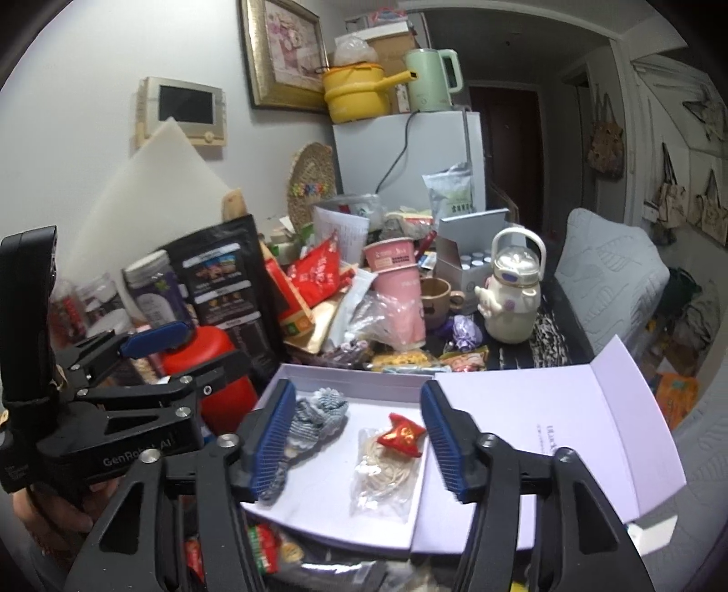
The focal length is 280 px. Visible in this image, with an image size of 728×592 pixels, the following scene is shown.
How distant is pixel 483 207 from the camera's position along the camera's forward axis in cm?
75.6

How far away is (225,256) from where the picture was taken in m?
0.351

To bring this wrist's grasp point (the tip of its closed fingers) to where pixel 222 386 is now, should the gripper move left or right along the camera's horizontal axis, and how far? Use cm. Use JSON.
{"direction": "left", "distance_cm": 7.5}

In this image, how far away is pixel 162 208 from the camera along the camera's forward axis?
0.392m

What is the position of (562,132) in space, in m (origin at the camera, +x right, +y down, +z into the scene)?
(2.276, -1.984, 2.022)

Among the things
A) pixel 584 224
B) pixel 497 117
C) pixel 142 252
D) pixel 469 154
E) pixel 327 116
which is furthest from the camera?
pixel 497 117

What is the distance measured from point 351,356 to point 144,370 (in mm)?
278

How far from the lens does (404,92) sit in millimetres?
843

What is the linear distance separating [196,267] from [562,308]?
27.99 inches

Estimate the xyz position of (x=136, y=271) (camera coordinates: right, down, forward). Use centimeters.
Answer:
(-24.7, -4.4, 23.8)

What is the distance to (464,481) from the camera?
0.067 meters

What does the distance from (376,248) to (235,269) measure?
216 millimetres

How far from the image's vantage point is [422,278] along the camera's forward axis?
540mm

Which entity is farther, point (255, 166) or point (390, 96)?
point (390, 96)

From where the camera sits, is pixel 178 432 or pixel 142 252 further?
pixel 142 252

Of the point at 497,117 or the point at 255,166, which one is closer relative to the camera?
the point at 255,166

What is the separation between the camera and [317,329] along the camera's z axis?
44.0cm

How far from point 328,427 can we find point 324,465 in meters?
0.051

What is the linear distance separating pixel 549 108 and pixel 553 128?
27.6 cm

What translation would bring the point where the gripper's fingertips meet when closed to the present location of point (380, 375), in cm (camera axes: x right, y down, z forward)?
(2.8, 4.8, 23.4)

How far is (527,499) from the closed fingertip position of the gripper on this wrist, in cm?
20.2

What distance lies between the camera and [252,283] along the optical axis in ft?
1.229

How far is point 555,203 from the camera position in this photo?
2.631m

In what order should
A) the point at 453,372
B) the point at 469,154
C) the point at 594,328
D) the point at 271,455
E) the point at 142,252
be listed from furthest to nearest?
1. the point at 469,154
2. the point at 594,328
3. the point at 142,252
4. the point at 453,372
5. the point at 271,455

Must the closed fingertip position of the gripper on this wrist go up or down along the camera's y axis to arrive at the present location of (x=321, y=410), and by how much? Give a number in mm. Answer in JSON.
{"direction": "down", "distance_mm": 84}

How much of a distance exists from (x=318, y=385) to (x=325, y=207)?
1.220ft

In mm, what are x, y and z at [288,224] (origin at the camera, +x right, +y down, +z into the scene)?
(-177, -218, 671)
